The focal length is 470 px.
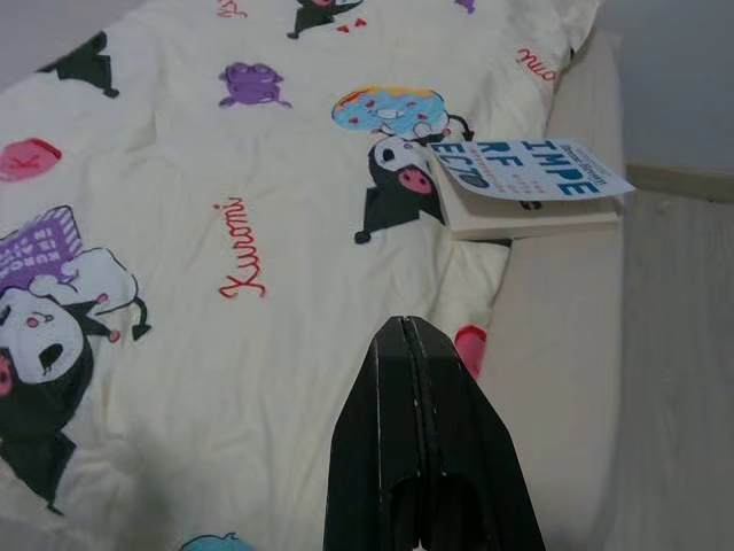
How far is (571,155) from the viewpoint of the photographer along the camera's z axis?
0.566 meters

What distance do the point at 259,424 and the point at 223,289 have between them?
0.134m

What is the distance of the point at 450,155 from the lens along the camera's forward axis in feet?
1.805

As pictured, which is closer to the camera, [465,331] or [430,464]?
[430,464]

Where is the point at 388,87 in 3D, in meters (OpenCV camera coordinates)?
(0.023, -0.256, 0.642)

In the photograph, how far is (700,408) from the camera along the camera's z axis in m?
0.804

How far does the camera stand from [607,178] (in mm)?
522

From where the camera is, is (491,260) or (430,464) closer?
(430,464)

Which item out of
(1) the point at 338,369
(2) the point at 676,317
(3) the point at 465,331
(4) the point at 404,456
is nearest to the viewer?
(4) the point at 404,456

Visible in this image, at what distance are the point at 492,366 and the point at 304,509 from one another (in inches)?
8.00

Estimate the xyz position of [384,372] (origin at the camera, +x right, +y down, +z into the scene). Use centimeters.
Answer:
(0.2, 1.7, 8.2)

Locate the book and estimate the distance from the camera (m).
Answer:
(528,178), 0.520 m

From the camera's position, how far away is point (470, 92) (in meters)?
0.629

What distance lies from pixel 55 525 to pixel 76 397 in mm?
104

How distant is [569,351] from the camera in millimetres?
445

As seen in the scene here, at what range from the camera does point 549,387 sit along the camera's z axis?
0.427 meters

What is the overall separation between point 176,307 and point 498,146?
40.8 cm

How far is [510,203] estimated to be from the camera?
0.521 m
